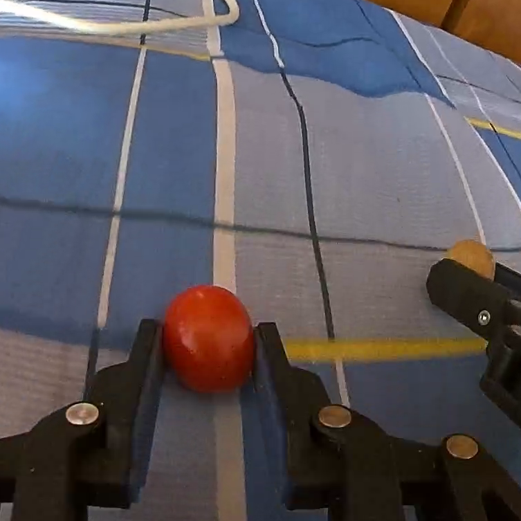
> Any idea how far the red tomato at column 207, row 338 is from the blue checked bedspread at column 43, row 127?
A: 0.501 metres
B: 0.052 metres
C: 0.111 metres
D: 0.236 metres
C
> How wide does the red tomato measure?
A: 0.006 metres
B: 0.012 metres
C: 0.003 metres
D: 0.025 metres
D
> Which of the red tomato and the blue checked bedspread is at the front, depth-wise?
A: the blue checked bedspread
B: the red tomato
B
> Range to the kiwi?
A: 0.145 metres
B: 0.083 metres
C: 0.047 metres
A
